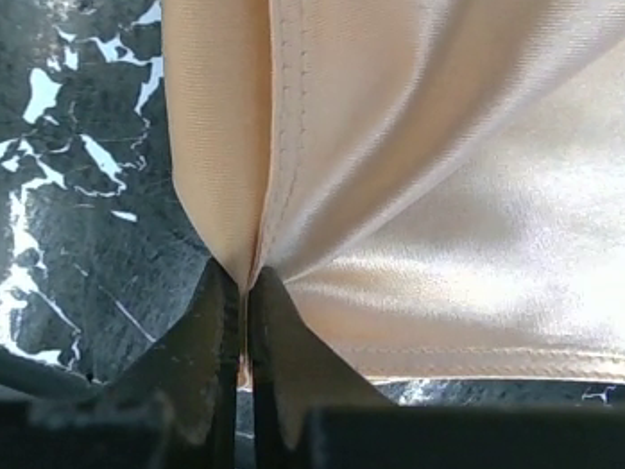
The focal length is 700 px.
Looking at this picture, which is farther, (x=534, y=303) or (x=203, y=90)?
(x=534, y=303)

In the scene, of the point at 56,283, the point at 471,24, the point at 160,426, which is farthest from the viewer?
the point at 56,283

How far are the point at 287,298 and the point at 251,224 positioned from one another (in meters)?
0.024

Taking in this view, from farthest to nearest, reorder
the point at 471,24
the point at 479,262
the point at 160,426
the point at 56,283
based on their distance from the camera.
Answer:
the point at 56,283 > the point at 479,262 > the point at 471,24 > the point at 160,426

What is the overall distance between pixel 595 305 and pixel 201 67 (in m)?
0.106

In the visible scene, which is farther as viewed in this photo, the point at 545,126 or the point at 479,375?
the point at 479,375

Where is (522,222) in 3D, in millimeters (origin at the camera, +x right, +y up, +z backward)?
(46, 3, -158)

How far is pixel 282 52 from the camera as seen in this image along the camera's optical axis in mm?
137

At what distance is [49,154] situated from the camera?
0.164 metres

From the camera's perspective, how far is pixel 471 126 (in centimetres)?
14.2

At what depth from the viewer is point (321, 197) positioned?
5.87 inches

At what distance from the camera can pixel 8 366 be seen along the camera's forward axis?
0.210m

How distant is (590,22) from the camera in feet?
0.425

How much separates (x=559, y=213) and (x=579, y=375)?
0.159 ft

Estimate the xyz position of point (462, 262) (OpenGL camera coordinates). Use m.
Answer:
(0.034, -0.006, -0.164)

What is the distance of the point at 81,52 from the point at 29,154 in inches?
1.25

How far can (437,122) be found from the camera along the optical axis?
0.143 metres

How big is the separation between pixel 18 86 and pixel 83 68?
1.7cm

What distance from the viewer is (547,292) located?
0.169 meters

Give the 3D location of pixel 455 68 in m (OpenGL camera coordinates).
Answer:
(0.028, 0.032, -0.138)

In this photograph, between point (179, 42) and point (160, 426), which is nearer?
point (160, 426)

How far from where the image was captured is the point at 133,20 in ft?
0.468

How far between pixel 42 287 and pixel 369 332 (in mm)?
90
